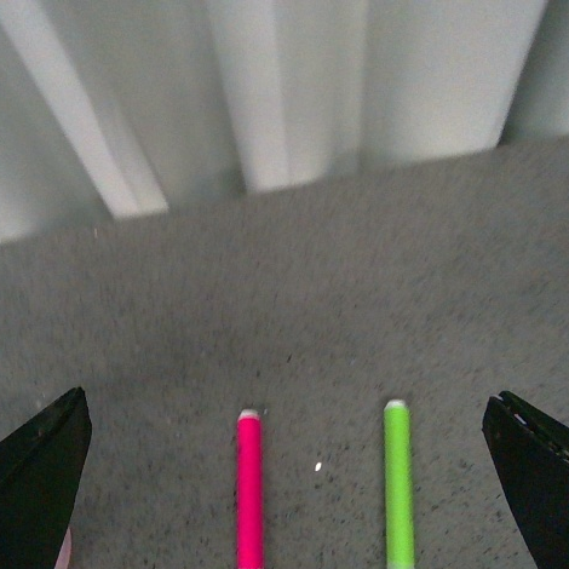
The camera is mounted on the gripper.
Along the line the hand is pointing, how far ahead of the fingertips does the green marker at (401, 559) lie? about 8.5 cm
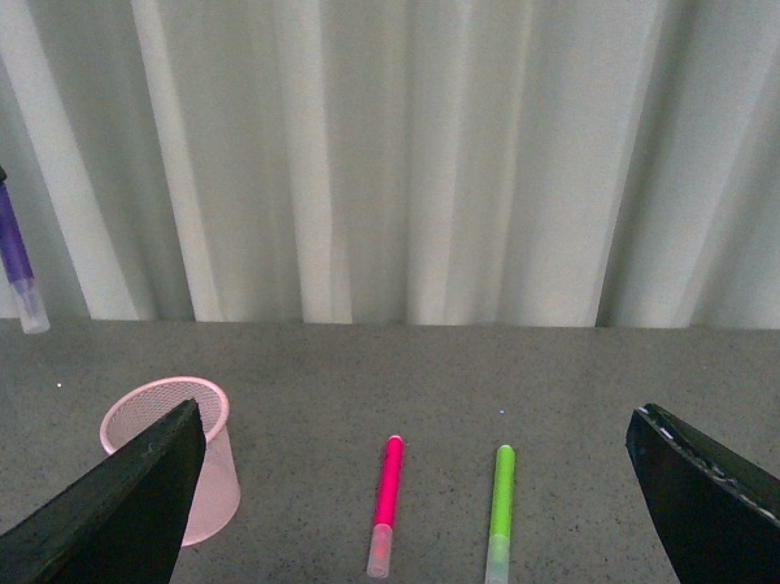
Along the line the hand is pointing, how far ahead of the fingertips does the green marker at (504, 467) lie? about 23.3 cm
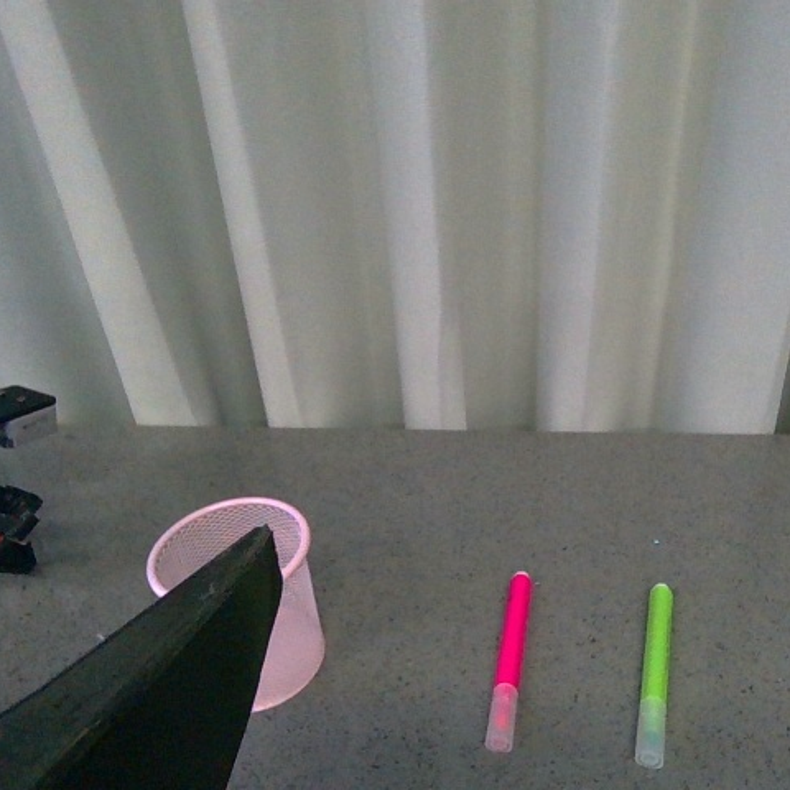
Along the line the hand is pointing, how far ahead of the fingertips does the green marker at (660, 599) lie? about 24.4 cm
